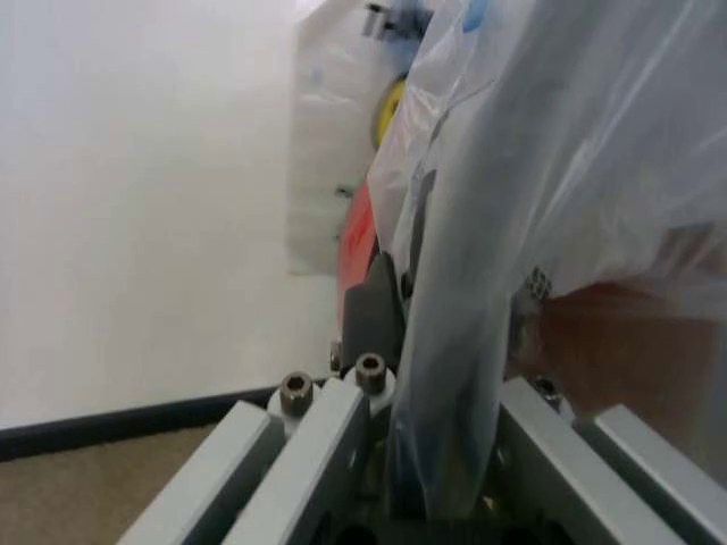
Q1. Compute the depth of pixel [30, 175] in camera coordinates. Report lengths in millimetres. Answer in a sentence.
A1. In this image, the depth of pixel [30, 175] is roughly 378 mm.

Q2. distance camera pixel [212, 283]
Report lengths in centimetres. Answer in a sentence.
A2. The distance between the lens and pixel [212, 283] is 49.9 cm.

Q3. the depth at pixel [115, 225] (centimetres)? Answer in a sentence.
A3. The range from the camera to pixel [115, 225] is 42.6 cm.

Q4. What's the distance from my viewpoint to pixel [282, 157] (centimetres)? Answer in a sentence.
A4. Pixel [282, 157] sits 43.4 cm from the camera.

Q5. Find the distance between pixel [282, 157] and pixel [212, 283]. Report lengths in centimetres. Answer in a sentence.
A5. The real-world distance between pixel [282, 157] and pixel [212, 283] is approximately 16.8 cm.

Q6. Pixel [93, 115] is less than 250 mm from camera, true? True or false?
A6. false

